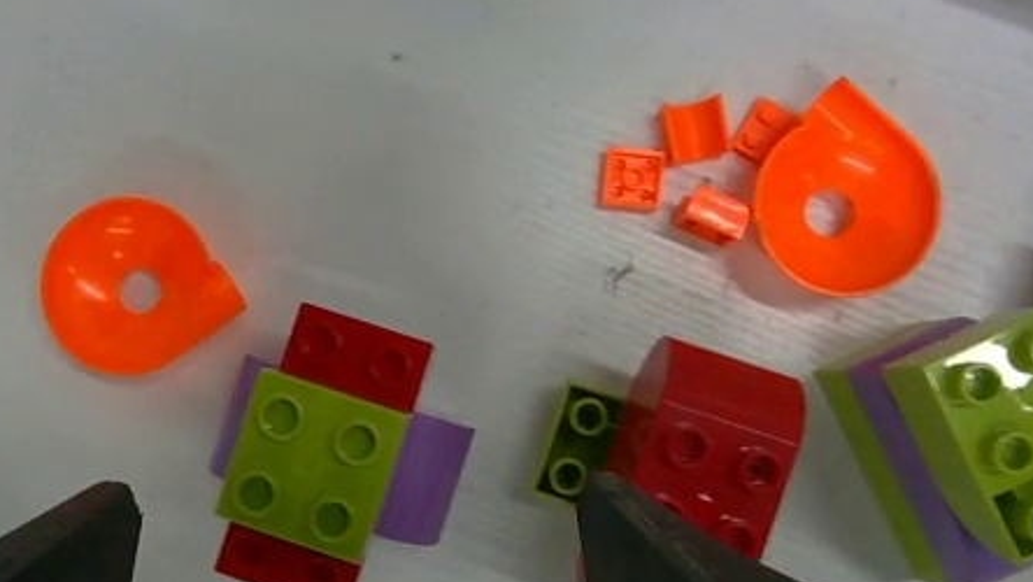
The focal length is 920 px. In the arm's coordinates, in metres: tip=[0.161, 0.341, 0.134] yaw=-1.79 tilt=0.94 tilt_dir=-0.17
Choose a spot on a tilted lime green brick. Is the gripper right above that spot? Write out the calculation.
Tilted lime green brick: at (1001, 443)
Spot straight below the gripper: (375, 487)
Offset right in the image ≈ 0.130 m
Offset up in the image ≈ 0.008 m
Image right, in the arm's axes = (cos(yaw), sin(yaw)) = (cos(-1.79), sin(-1.79)) = (-0.217, -0.976)
Image up, in the arm's axes = (-sin(yaw), cos(yaw)) = (0.976, -0.217)
Move = offset right × image right + offset up × image up = 0.130 × (-0.217, -0.976) + 0.008 × (0.976, -0.217) = (-0.020, -0.129) m
Target = tip + move = (0.161, 0.341) + (-0.020, -0.129) = (0.141, 0.212) m
Length of the move = √((-0.020)² + (-0.129)²) = 0.131 m
Lined up (within 0.02 m)? 0.131 ≥ 0.02, so no
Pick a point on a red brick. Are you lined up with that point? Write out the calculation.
Red brick: at (710, 431)
Spot straight below the gripper: (375, 487)
Offset right in the image ≈ 0.071 m
Offset up in the image ≈ 0.011 m
Image right, in the arm's axes = (cos(yaw), sin(yaw)) = (cos(-1.79), sin(-1.79)) = (-0.217, -0.976)
Image up, in the arm's axes = (-sin(yaw), cos(yaw)) = (0.976, -0.217)
Move = offset right × image right + offset up × image up = 0.071 × (-0.217, -0.976) + 0.011 × (0.976, -0.217) = (-0.005, -0.072) m
Target = tip + move = (0.161, 0.341) + (-0.005, -0.072) = (0.156, 0.269) m
Length of the move = √((-0.005)² + (-0.072)²) = 0.072 m
Lined up (within 0.02 m)? 0.072 ≥ 0.02, so no
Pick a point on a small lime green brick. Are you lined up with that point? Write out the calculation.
Small lime green brick: at (582, 443)
Spot straight below the gripper: (375, 487)
Offset right in the image ≈ 0.049 m
Offset up in the image ≈ 0.008 m
Image right, in the arm's axes = (cos(yaw), sin(yaw)) = (cos(-1.79), sin(-1.79)) = (-0.217, -0.976)
Image up, in the arm's axes = (-sin(yaw), cos(yaw)) = (0.976, -0.217)
Move = offset right × image right + offset up × image up = 0.049 × (-0.217, -0.976) + 0.008 × (0.976, -0.217) = (-0.003, -0.050) m
Target = tip + move = (0.161, 0.341) + (-0.003, -0.050) = (0.158, 0.291) m
Length of the move = √((-0.003)² + (-0.050)²) = 0.050 m
Lined up (within 0.02 m)? 0.050 ≥ 0.02, so no
